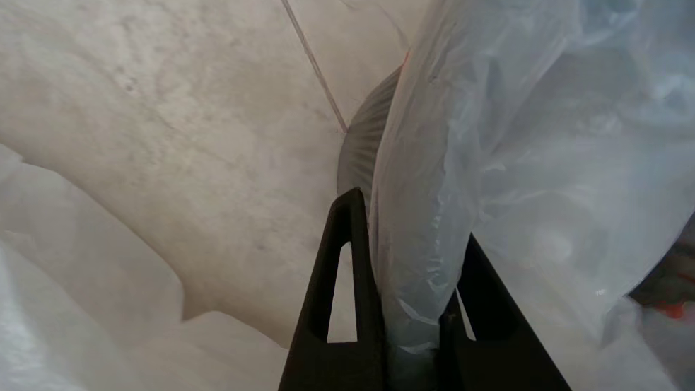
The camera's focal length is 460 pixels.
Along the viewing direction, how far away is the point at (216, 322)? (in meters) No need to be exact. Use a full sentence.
Relative to the camera, the point at (216, 322) sits at a depth of 0.34 m.
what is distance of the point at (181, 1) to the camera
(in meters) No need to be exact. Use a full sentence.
Looking through the camera, the point at (181, 1) is about 0.36 m away.
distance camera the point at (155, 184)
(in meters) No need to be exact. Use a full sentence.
The point at (155, 184) is at a depth of 0.37 m.
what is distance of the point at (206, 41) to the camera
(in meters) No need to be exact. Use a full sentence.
The image puts the point at (206, 41) at a depth of 0.37 m.
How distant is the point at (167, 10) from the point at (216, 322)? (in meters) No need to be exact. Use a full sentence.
The distance separating the point at (216, 322) and the point at (167, 10) is roughly 0.24 m.
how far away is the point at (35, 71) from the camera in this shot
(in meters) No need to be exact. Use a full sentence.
The point at (35, 71) has a depth from the camera of 0.35 m.
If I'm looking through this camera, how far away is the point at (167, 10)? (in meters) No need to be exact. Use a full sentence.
From the viewpoint of this photo, the point at (167, 10) is 0.36 m away.
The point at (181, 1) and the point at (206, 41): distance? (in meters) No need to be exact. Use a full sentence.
The segment joining the point at (181, 1) and the point at (206, 41) has a length of 0.03 m.
